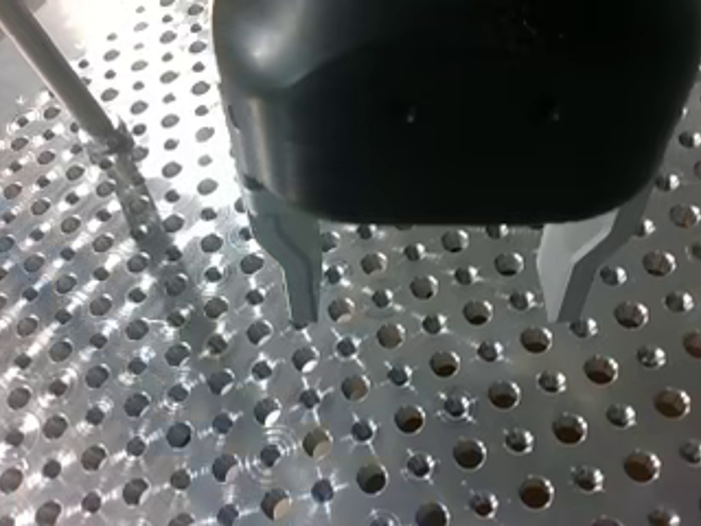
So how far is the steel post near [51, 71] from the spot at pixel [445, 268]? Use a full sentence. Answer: The spot at pixel [445, 268] lies at a distance from the steel post near [51, 71] of about 0.16 meters.
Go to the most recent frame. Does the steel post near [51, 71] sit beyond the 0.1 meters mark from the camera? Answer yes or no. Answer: yes
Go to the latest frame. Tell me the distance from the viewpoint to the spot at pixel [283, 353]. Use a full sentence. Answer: The depth at the spot at pixel [283, 353] is 0.22 meters.
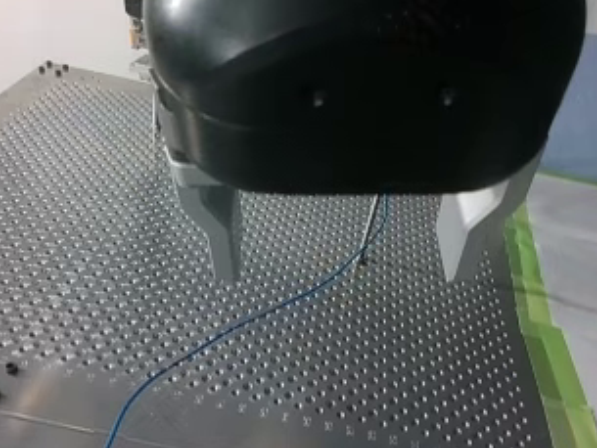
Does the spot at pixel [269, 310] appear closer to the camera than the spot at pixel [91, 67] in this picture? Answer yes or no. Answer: yes
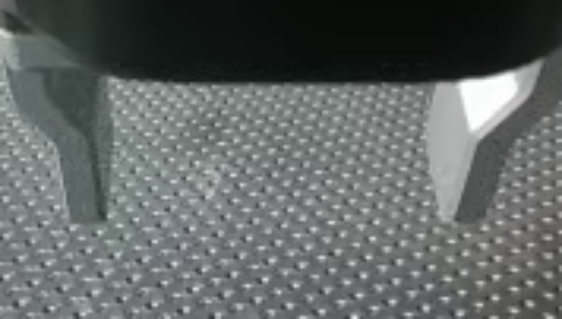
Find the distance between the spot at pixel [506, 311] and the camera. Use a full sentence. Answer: The distance between the lens and the spot at pixel [506, 311] is 0.59 meters.
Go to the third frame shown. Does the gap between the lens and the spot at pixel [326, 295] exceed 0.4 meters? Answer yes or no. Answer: yes
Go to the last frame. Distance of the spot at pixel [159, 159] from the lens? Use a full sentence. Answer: The camera is separated from the spot at pixel [159, 159] by 0.72 meters.
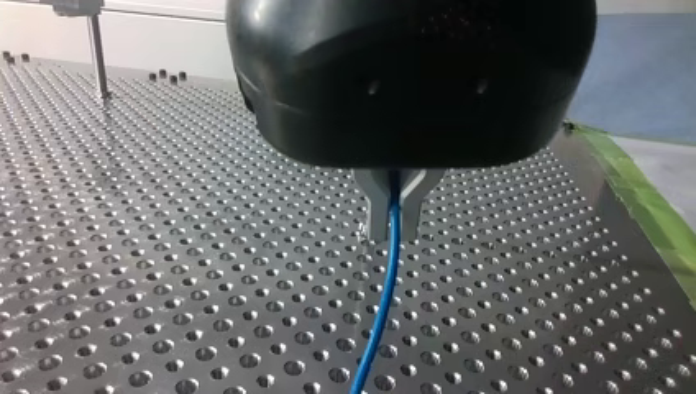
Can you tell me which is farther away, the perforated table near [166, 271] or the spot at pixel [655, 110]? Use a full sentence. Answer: Comparing the spot at pixel [655, 110] and the perforated table near [166, 271], the more distant object is the spot at pixel [655, 110].
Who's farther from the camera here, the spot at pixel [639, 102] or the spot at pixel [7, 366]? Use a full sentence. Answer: Comparing the spot at pixel [639, 102] with the spot at pixel [7, 366], the object at greater depth is the spot at pixel [639, 102].
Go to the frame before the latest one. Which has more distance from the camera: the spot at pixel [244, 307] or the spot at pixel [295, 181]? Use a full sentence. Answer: Given the spot at pixel [295, 181] and the spot at pixel [244, 307], the farther one from the lens is the spot at pixel [295, 181].
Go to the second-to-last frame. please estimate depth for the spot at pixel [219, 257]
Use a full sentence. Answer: The photo places the spot at pixel [219, 257] at a depth of 0.62 meters.
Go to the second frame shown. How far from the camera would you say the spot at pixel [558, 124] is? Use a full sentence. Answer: The spot at pixel [558, 124] is at a depth of 1.22 meters.
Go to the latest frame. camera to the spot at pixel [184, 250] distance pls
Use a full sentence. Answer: The estimated depth of the spot at pixel [184, 250] from the camera is 0.30 meters.
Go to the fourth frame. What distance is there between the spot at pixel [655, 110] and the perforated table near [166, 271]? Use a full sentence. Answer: The real-world distance between the spot at pixel [655, 110] and the perforated table near [166, 271] is approximately 0.79 meters.
